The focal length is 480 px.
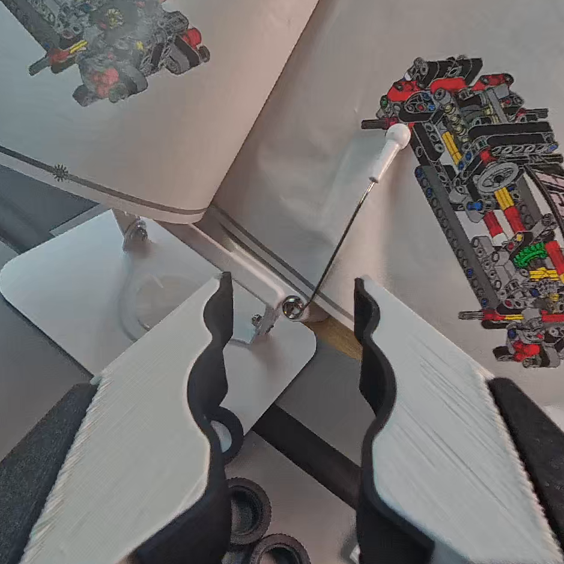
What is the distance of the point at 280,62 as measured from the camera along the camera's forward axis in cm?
21.4

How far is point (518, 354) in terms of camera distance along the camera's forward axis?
0.211m

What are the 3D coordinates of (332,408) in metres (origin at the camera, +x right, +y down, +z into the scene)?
(0.043, 0.111, 0.397)

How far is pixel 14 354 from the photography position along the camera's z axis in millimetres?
344

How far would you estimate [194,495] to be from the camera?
69mm

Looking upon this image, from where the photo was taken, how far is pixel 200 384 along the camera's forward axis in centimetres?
9.5

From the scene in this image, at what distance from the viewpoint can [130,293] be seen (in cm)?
39.5

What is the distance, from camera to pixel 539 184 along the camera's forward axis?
0.196 meters

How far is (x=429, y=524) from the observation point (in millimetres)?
64

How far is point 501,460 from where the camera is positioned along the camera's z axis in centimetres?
7.4
